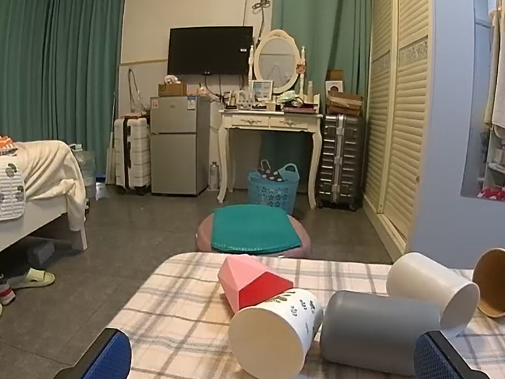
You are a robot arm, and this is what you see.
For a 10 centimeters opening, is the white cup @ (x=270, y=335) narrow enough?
yep

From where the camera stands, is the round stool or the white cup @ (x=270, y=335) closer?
white cup

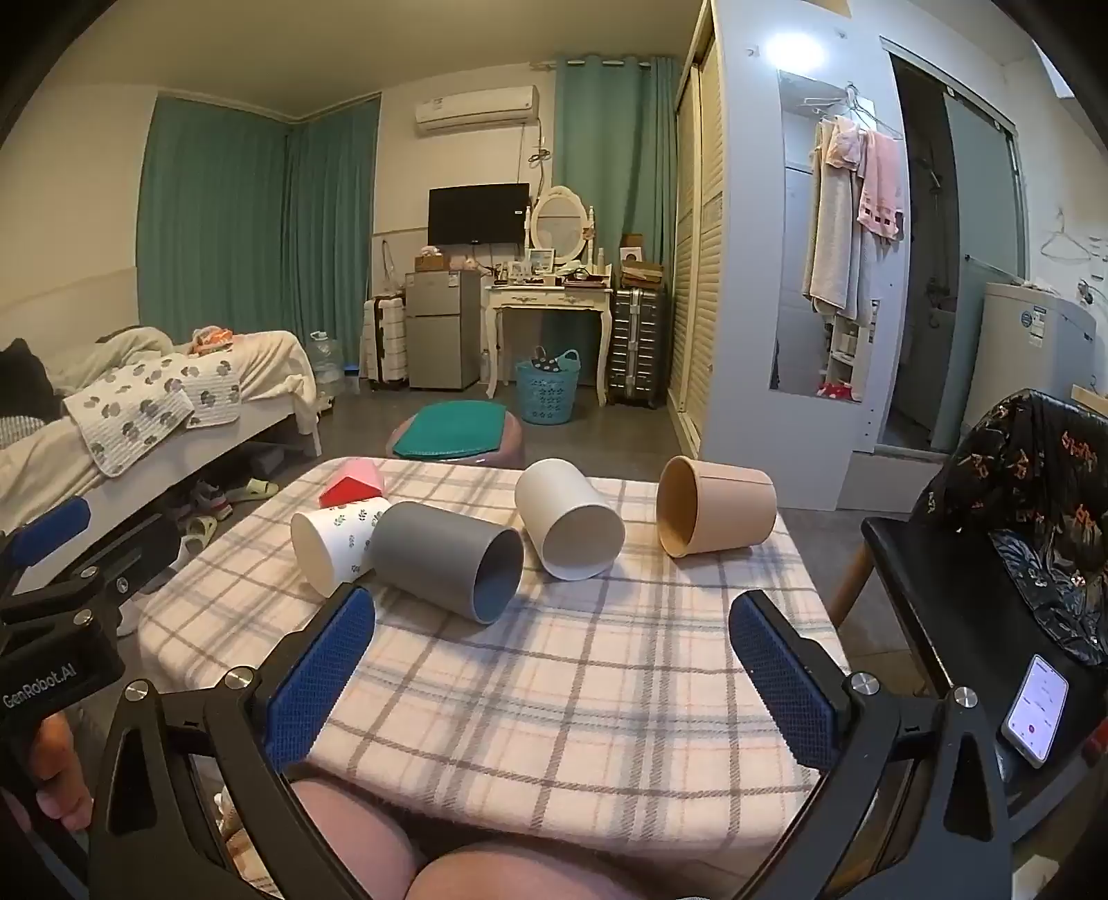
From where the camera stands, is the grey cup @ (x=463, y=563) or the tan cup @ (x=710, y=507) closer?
grey cup

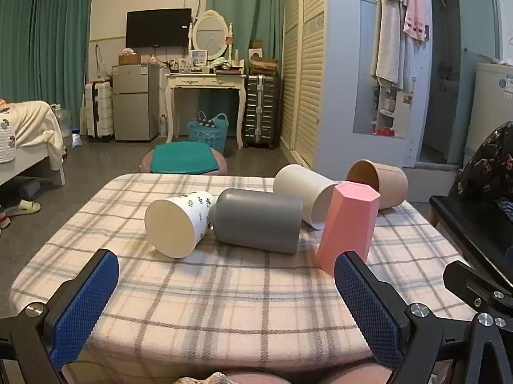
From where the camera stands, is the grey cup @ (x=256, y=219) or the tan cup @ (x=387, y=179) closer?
grey cup

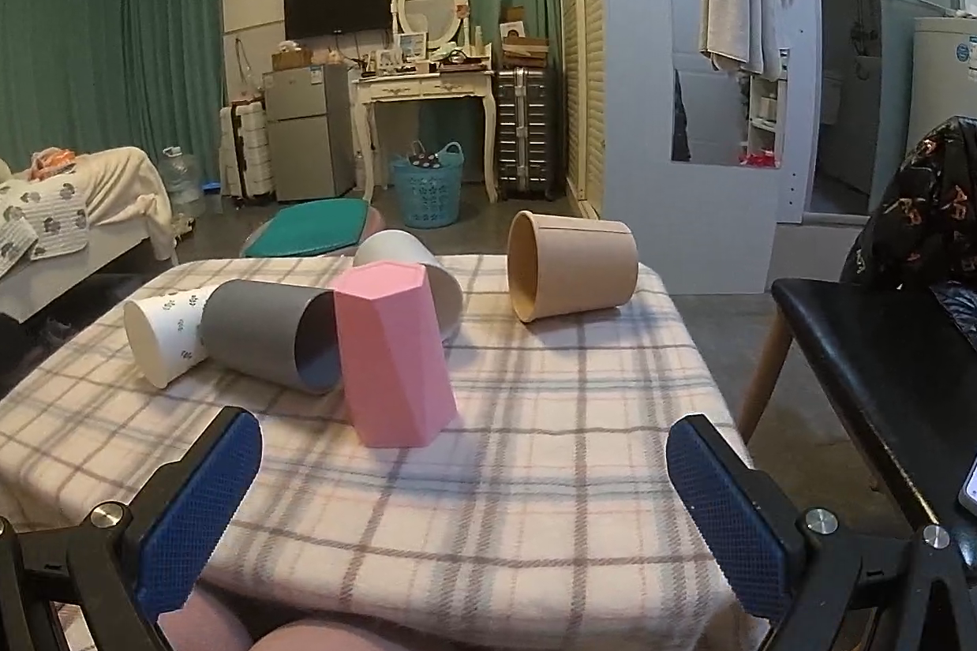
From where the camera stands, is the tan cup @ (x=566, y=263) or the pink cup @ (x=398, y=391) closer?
pink cup

